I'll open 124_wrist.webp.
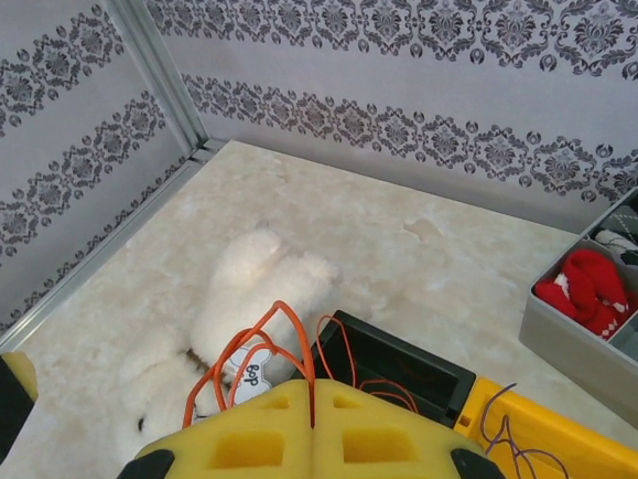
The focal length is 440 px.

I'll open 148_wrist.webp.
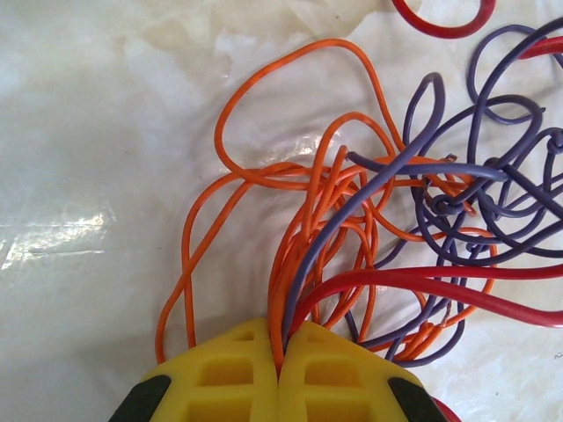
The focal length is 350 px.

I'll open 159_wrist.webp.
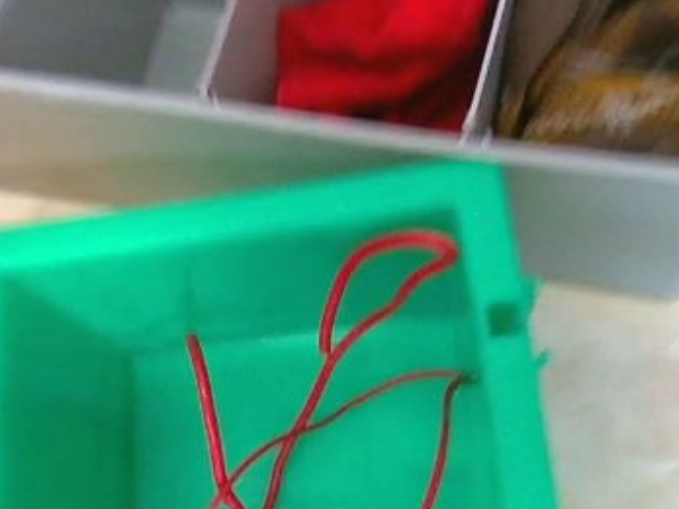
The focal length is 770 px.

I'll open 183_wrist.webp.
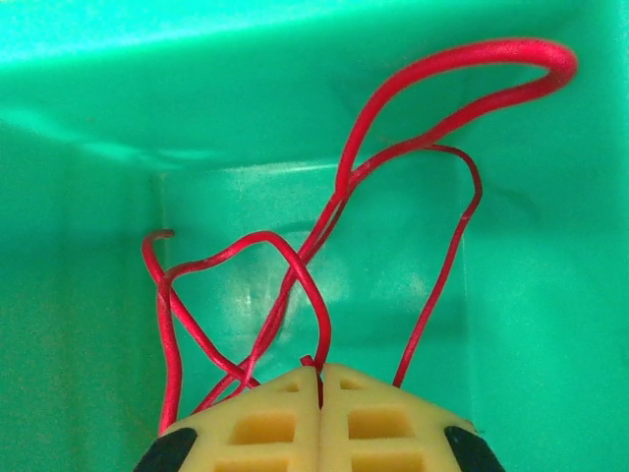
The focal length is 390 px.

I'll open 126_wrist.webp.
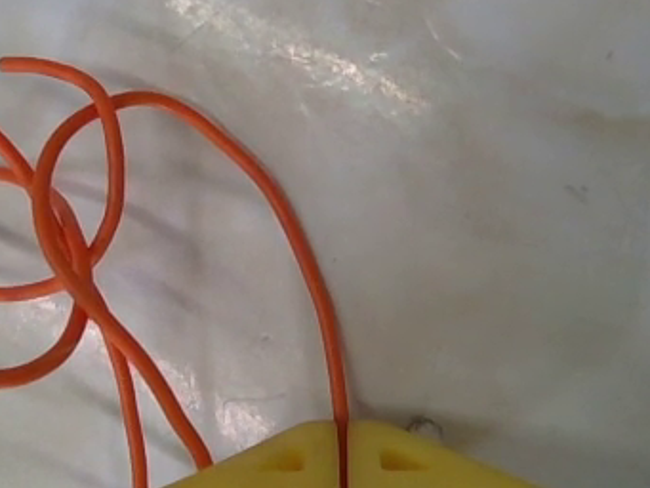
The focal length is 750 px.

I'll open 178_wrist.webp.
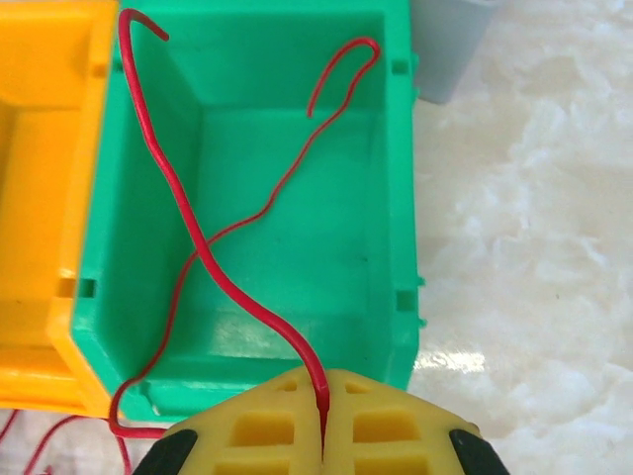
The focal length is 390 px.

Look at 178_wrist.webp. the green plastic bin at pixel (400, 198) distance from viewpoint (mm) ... 139
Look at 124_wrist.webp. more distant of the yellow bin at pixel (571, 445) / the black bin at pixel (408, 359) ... black bin
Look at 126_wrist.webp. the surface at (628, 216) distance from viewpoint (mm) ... 84
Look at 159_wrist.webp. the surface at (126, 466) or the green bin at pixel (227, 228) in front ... green bin at pixel (227, 228)
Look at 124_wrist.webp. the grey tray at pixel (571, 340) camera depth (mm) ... 330
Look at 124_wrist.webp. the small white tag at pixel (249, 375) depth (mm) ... 336
